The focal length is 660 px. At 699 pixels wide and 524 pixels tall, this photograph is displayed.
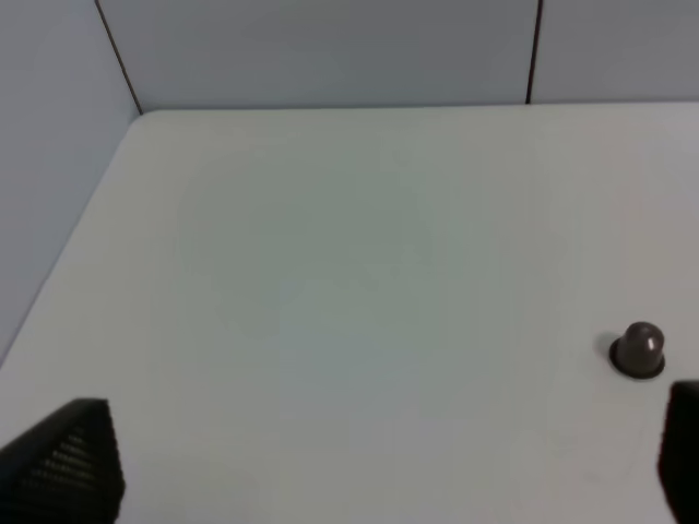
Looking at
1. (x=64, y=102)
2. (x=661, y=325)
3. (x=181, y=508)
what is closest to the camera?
(x=181, y=508)

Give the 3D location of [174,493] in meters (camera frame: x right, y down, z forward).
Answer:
(-0.099, 0.133, 0.379)

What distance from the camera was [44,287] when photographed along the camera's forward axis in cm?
50.3

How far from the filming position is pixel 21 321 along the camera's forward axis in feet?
1.58

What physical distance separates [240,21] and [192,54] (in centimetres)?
5.9

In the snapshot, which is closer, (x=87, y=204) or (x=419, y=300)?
(x=419, y=300)

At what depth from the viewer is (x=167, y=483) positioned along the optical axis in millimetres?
384

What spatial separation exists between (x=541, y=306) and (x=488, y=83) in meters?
0.27

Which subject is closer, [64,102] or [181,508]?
[181,508]

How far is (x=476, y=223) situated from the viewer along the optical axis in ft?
1.72

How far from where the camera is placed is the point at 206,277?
50.0 cm

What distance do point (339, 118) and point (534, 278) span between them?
264 mm

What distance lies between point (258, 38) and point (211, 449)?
15.26 inches

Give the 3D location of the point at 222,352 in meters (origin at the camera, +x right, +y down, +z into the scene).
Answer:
(-0.085, 0.063, 0.449)

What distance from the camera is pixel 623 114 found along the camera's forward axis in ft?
2.02

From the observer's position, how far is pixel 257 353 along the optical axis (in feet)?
1.47

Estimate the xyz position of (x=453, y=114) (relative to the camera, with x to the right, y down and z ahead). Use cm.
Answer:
(10.1, -13.8, 63.5)

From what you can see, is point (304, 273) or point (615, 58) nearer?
point (304, 273)

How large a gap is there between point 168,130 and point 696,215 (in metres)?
0.47

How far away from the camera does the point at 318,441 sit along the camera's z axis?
397mm

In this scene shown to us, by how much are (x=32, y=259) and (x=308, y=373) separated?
0.767 feet

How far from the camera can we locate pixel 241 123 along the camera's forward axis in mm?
646

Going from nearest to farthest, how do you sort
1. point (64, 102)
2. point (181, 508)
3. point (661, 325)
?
point (181, 508) → point (661, 325) → point (64, 102)
